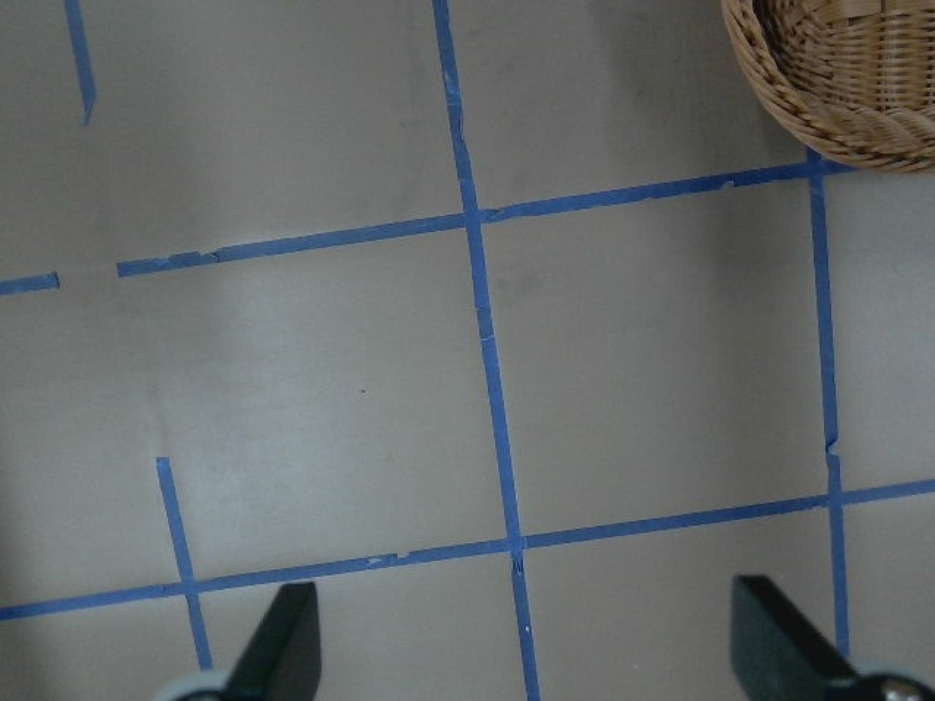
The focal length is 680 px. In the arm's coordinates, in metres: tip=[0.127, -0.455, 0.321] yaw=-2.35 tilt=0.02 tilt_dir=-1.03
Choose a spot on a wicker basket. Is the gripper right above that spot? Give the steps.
Wicker basket: at (839, 88)
Spot straight below the gripper: (488, 397)
Error right in the image ≈ 0.232 m
Error up in the image ≈ 0.201 m
Image right, in the arm's axes = (cos(yaw), sin(yaw)) = (cos(-2.35), sin(-2.35)) = (-0.703, -0.711)
Image up, in the arm's axes = (-sin(yaw), cos(yaw)) = (0.711, -0.703)
Move = error right × image right + error up × image up = 0.232 × (-0.703, -0.711) + 0.201 × (0.711, -0.703) = (-0.020, -0.306) m
Target = tip + move = (0.127, -0.455) + (-0.020, -0.306) = (0.107, -0.761) m
Length of the move = √((-0.020)² + (-0.306)²) = 0.307 m
Lined up (within 0.02 m)? 0.307 ≥ 0.02, so no
